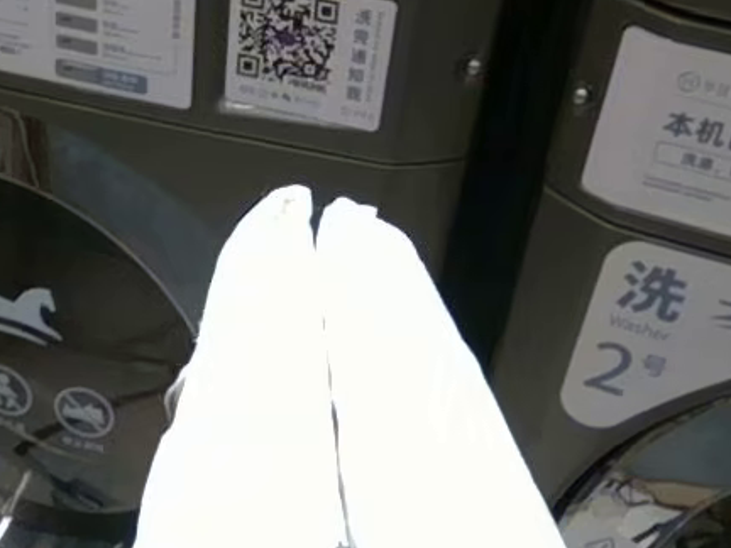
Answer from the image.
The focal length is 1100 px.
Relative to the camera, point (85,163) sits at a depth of 30.0 inches.
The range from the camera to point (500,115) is 28.5 inches.
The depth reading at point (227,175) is 29.1 inches.
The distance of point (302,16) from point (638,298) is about 10.5 inches.
